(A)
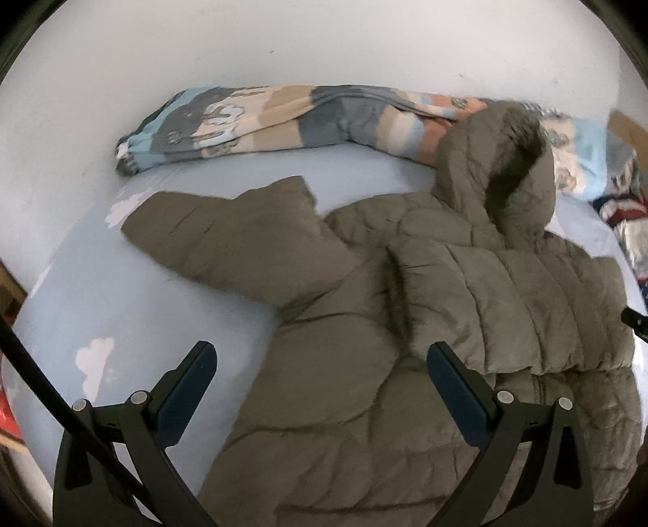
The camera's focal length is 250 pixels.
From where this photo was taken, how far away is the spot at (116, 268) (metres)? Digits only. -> 0.32
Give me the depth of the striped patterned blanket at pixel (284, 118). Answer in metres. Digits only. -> 0.48
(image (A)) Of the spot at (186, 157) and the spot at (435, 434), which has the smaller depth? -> spot at (435, 434)
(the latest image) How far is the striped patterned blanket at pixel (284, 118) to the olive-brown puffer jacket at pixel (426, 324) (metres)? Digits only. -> 0.52
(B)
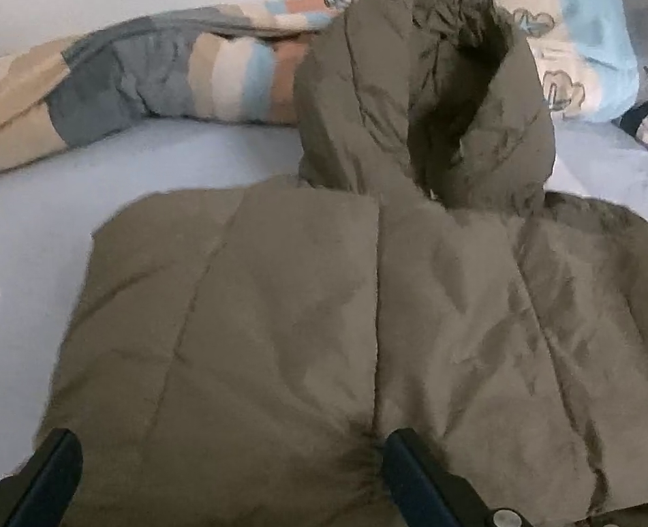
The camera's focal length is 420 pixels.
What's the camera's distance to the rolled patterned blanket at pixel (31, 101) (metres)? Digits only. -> 0.39
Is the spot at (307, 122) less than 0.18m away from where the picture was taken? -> No.
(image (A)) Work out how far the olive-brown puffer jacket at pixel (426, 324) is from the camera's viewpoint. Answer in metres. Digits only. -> 0.17
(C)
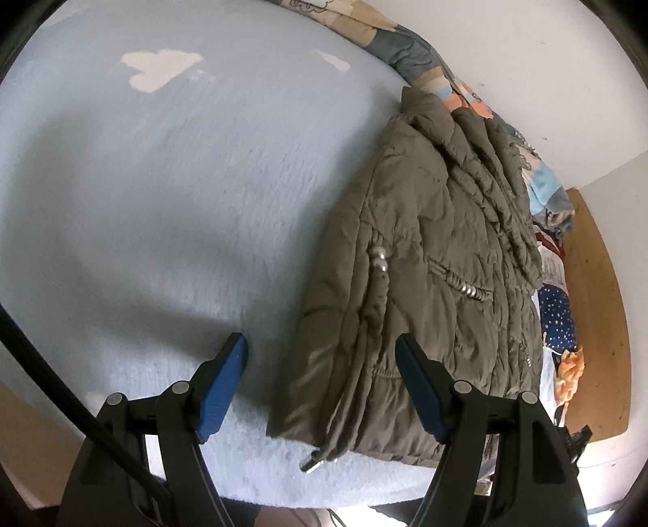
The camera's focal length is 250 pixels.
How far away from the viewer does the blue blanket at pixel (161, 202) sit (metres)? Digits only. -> 0.13
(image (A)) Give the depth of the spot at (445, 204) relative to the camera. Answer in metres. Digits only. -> 0.32
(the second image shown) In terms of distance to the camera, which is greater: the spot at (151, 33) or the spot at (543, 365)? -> spot at (151, 33)
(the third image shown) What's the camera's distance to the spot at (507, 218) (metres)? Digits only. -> 0.31
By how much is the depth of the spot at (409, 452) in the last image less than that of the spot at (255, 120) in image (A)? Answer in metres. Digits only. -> 0.36
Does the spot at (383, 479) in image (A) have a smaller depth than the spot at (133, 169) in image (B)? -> Yes.
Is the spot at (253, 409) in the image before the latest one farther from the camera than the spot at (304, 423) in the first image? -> No.
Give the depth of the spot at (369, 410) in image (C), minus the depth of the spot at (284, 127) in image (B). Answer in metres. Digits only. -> -0.34
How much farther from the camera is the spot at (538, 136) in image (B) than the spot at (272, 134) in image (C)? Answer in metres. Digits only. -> 0.15
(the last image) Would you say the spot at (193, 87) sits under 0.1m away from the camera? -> No.
